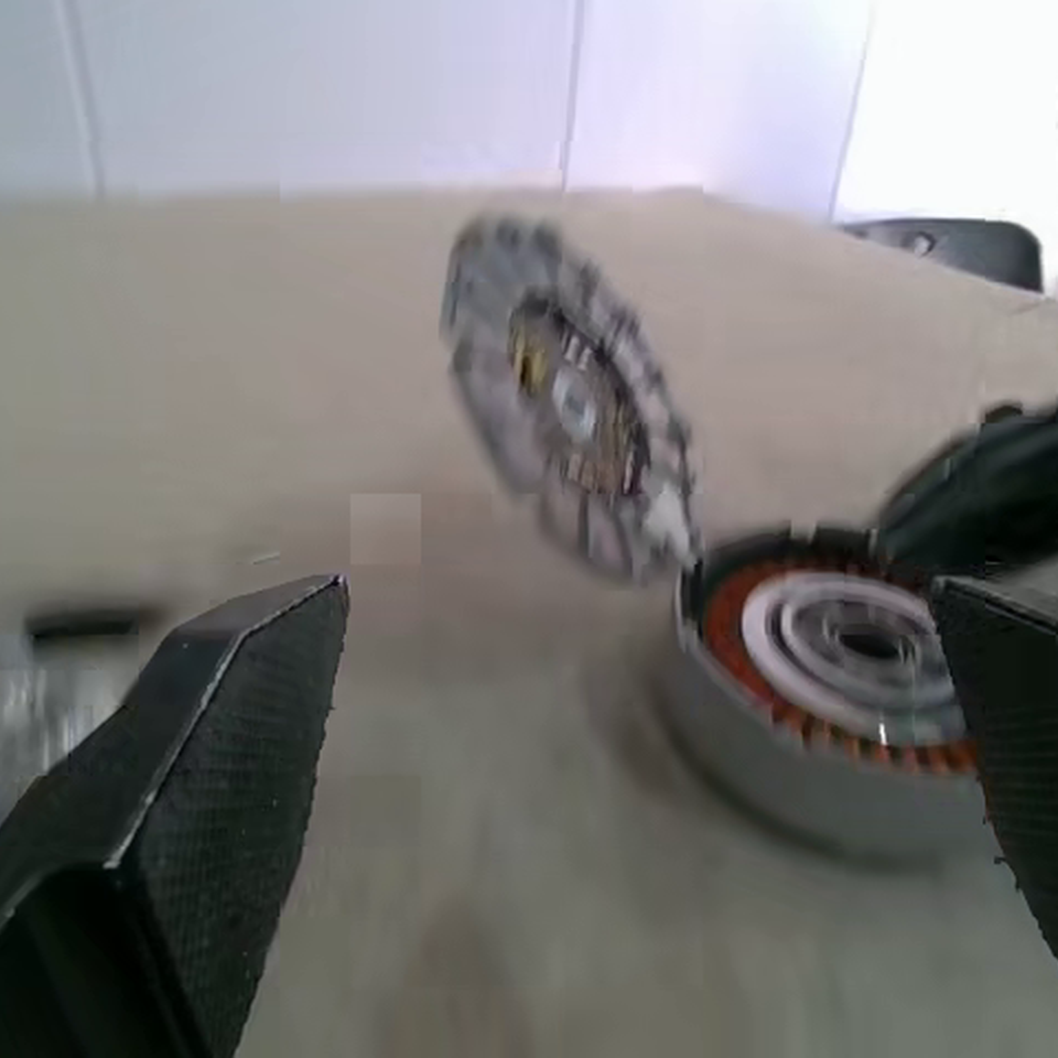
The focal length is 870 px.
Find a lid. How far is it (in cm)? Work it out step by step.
Pixel: (565, 395)
Endpoints: (485, 219), (650, 578)
Span in pixels = √((650 − 485)² + (578 − 219)²) = 395 px
True span ≈ 7.8 cm
Distance = focal length × true span ÷ span in pixels = 870 × 7.8 ÷ 395 = 17.2 cm
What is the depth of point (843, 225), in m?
0.967
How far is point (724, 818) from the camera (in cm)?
16.7
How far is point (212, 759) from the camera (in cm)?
6.7
